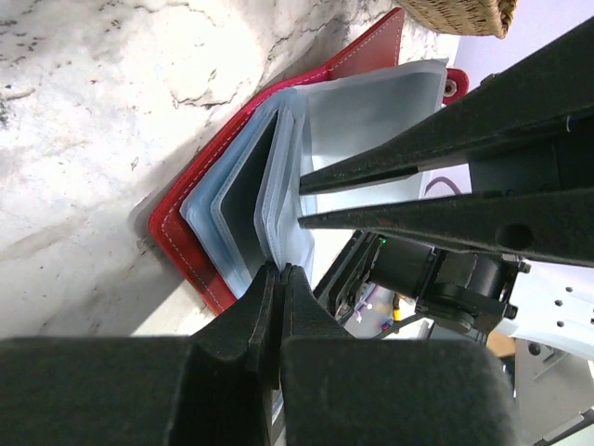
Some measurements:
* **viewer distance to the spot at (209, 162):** 12.7 centimetres
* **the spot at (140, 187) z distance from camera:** 11.0 centimetres
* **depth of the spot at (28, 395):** 3.0 centimetres
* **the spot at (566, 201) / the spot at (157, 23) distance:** 11.6 centimetres
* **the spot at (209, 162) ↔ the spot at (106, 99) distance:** 4.1 centimetres
